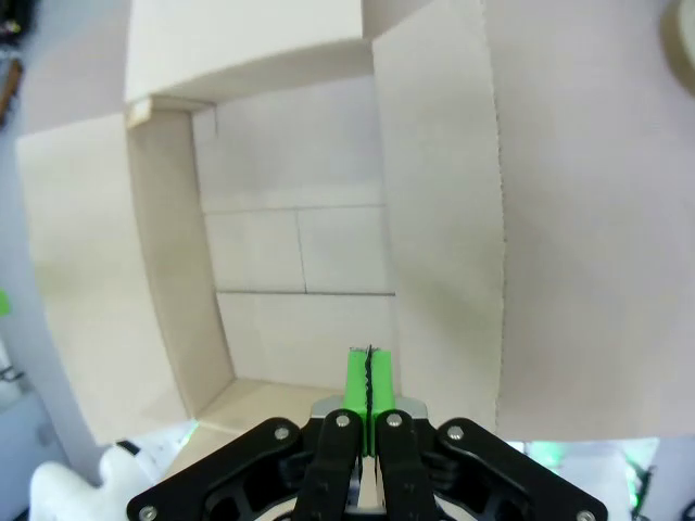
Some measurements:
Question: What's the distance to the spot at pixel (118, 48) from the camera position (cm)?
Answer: The depth is 46.1 centimetres.

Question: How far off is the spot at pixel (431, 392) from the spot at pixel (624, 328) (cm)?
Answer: Around 21.3 centimetres, point to point.

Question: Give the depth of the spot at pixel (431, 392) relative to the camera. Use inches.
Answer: Depth: 11.9 inches.

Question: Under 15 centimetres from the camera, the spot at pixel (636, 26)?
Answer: No

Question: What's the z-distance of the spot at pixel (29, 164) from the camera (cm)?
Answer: It's roughly 31.2 centimetres from the lens.

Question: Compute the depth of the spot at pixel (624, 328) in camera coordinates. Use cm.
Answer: Around 31.8 centimetres.

